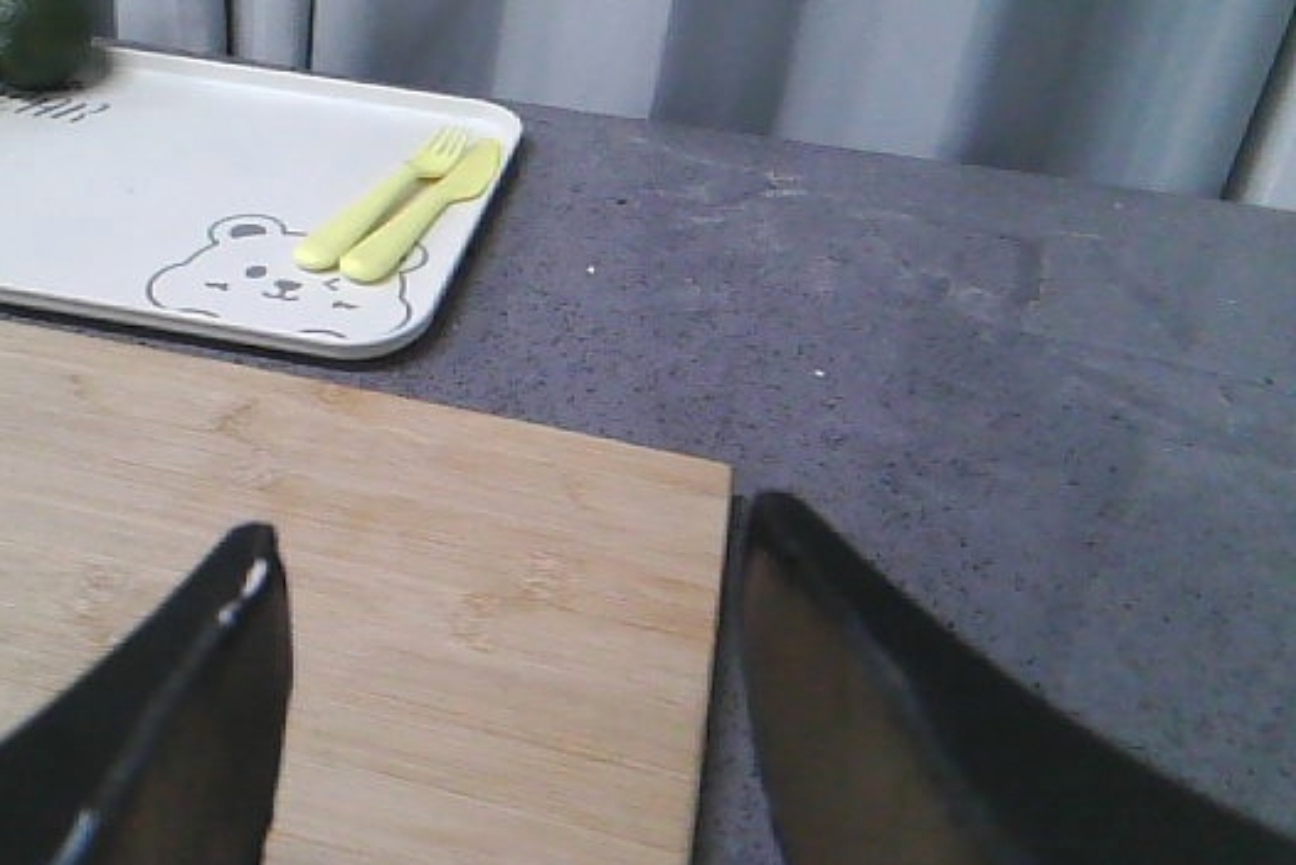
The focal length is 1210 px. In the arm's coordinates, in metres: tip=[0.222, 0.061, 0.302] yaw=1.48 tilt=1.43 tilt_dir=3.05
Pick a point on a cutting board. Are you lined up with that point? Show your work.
Cutting board: at (503, 580)
Spot straight below the gripper: below the image
Offset right in the image: about 0.001 m
Offset up in the image: about 0.188 m
Image right, in the arm's axes = (cos(yaw), sin(yaw)) = (cos(1.48), sin(1.48)) = (0.091, 0.996)
Image up, in the arm's axes = (-sin(yaw), cos(yaw)) = (-0.996, 0.091)
Move = offset right * image right + offset up * image up = 0.001 * (0.091, 0.996) + 0.188 * (-0.996, 0.091) = (-0.187, 0.018) m
Target = tip + move = (0.222, 0.061) + (-0.187, 0.018) = (0.035, 0.079) m
Length of the move = sqrt((-0.187)^2 + 0.018^2) = 0.188 m
Lined up (within 0.02 m)? 0.188 >= 0.02, so no
